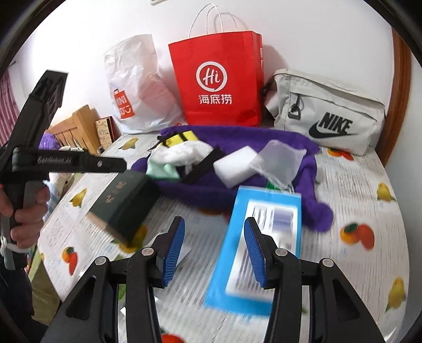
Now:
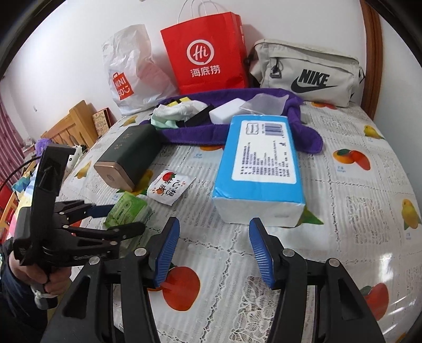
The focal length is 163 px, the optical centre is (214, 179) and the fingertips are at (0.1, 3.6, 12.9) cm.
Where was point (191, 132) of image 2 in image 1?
[190, 192]
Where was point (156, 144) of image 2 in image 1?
[152, 194]
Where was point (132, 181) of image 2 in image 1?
[125, 238]
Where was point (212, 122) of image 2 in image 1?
[217, 177]
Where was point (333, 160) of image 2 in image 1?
[338, 240]
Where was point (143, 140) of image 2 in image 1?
[137, 193]
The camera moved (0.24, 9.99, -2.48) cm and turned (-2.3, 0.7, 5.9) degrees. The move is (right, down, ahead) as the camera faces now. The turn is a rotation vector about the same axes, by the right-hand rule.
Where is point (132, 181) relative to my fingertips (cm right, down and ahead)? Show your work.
Same point in image 1: (125, 238)
Lens distortion: too large to triangulate
Depth ≈ 25.0 cm
Right of the camera ≈ -13.8 cm
Down from the camera ≈ 0.3 cm
Offset = (right, down, depth) - fingertips = (-13.8, 0.3, 25.0) - (0.1, 3.6, 12.9) = (-13.9, -3.3, 12.1) cm
If I closed now, would that point be between the fingertips? no
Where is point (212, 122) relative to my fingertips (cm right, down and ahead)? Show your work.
Same point in image 1: (217, 177)
Lens distortion: small
Corrected for the turn = (217, 177) rotated by (2.3, -0.7, -5.9) degrees = (214, 170)
Parallax in y = 170 - 122 = 48 px
Pixels from centre = 170 - 179 = -9 px
Depth = (focal length · move down - pixels from centre · move ahead) / parallax = (163 · 9.99 - (-9) · (-2.48)) / 48 = (1628.37 - 22.32) / 48 = 1606.05 / 48 = 33.5 cm
Right of the camera ≈ -0.3 cm
Down from the camera ≈ -12.4 cm
Offset = (right, down, depth) - fingertips = (-0.3, -12.4, 33.5) - (0.1, 3.6, 12.9) = (-0.4, -16.0, 20.6) cm
If I closed now, would that point be between the fingertips? no
